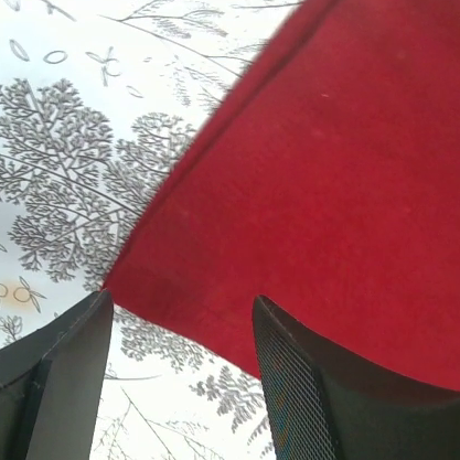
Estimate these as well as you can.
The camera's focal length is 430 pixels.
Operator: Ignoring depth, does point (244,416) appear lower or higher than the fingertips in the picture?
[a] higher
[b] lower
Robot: b
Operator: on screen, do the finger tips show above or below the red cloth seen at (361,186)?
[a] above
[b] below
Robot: b
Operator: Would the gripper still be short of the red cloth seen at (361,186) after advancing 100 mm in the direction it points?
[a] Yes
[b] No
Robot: b
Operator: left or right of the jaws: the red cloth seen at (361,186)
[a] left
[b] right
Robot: b
